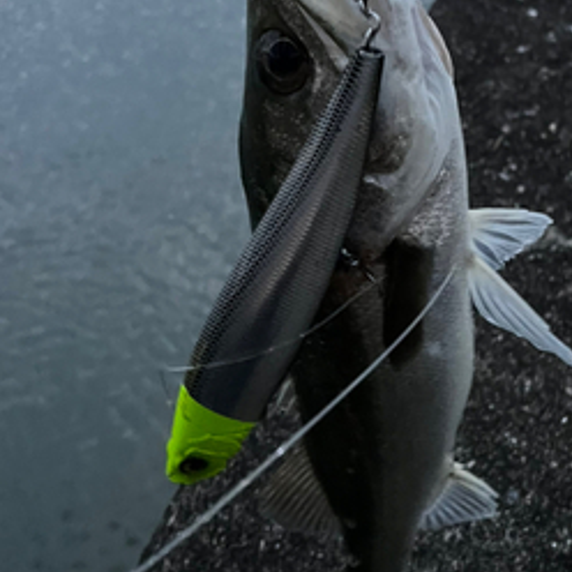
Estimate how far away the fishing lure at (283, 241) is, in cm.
24.5
